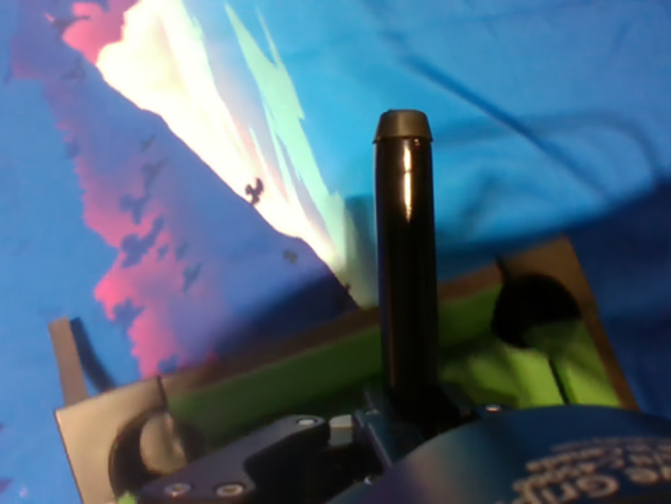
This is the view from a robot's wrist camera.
[request] Measured from the camera, is point [55, 291] farther than point [590, 107]? Write 1 for yes and 0 for no.
[reply] 0
[request] Compute the depth of point [636, 374] in camera coordinates.
[reply] 38.5 cm
[request] How far away from the viewer does point [643, 319] sit?
[reply] 39.5 cm
[request] What's the distance from my viewpoint to point [407, 24]?
[reply] 40.0 cm
[request] which is nearer, point [169, 31] or point [495, 283]
[reply] Point [495, 283]
[request] Next, the distance between point [55, 291] and point [636, 374].
[reply] 33.0 cm
[request] Now find how far point [407, 24] is from point [169, 31].
[reply] 14.7 cm
